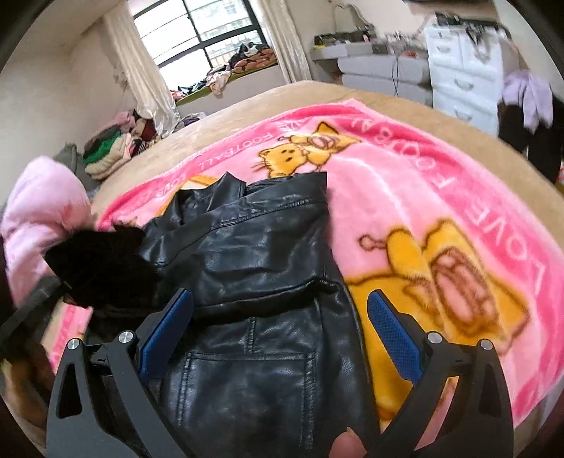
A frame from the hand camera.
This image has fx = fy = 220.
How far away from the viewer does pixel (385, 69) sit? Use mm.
About 1121 millimeters from the camera.

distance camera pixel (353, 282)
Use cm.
That's 20.4 centimeters.

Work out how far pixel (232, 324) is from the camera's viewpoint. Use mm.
It's about 209 millimeters away.

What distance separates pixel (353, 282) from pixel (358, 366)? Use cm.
The distance is about 9.0 centimeters.

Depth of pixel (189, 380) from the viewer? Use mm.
It's roughly 166 millimeters from the lens.

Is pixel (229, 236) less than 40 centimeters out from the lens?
yes

